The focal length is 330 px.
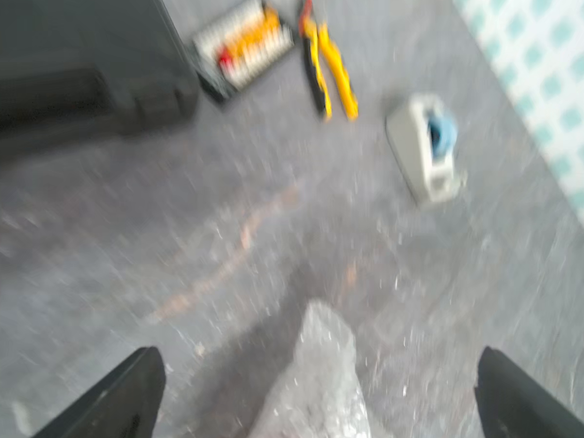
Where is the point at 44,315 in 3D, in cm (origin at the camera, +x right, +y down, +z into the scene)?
(-17.4, 6.2, 24.9)

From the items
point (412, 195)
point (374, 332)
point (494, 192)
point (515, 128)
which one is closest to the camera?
point (374, 332)

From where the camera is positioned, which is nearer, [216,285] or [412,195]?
[216,285]

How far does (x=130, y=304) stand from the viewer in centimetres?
27.0

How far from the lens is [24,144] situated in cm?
24.2

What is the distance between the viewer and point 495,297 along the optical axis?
1.279 feet

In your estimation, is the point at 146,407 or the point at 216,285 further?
the point at 216,285

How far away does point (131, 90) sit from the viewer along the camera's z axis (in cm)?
24.8

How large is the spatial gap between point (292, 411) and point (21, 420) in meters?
0.175

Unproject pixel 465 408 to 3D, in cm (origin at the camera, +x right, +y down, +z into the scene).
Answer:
(17.8, 17.8, 33.4)

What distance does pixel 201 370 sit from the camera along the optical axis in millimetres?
272

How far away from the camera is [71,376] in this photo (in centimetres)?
24.6

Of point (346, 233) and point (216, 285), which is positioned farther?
point (346, 233)

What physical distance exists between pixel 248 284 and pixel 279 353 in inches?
2.43

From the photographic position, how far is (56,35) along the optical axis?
23.2cm

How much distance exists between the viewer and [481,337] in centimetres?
36.5

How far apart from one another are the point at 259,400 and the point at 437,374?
18.5 centimetres

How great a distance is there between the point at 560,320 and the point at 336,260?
1.065 ft

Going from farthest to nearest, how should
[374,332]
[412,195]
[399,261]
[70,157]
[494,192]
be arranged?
[494,192], [412,195], [399,261], [374,332], [70,157]

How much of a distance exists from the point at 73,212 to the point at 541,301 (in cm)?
52.7

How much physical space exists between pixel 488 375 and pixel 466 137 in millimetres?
454

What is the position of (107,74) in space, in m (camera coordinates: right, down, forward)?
(-0.133, -0.099, 0.237)

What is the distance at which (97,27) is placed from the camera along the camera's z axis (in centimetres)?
24.3
